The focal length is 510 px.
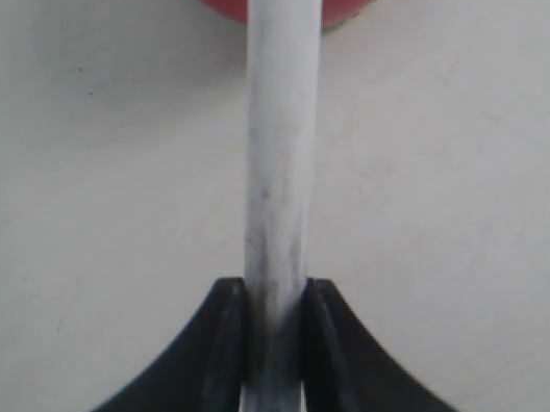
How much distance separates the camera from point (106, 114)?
31.0 cm

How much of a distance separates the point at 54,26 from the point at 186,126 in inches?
4.25

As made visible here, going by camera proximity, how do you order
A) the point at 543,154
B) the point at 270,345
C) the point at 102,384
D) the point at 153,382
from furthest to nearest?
the point at 102,384 → the point at 543,154 → the point at 270,345 → the point at 153,382

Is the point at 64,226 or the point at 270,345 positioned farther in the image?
the point at 64,226

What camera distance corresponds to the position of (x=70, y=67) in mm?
315

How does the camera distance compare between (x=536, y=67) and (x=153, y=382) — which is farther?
(x=536, y=67)

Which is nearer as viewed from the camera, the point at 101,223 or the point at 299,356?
the point at 299,356

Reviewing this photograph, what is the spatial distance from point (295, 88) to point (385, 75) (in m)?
0.198

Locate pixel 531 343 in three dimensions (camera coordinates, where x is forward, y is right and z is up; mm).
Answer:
(269, 131, -70)

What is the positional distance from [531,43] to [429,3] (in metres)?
0.057

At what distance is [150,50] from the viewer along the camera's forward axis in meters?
0.305

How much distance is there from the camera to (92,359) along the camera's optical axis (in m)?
0.311

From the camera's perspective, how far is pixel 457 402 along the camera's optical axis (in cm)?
27.5

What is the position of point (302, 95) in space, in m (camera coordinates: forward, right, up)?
(0.099, 0.005, 0.022)

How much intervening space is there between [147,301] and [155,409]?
0.807 ft

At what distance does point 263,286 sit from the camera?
10.3cm

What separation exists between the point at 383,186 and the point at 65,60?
208 mm

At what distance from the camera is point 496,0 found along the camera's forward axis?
271 millimetres

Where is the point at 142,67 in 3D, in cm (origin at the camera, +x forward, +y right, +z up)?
(30.6, -8.0, 8.4)

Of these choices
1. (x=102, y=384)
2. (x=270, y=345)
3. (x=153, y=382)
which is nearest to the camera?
(x=153, y=382)

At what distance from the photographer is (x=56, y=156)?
1.036ft

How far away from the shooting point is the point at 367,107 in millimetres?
283

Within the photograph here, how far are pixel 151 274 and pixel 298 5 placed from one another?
0.237 m
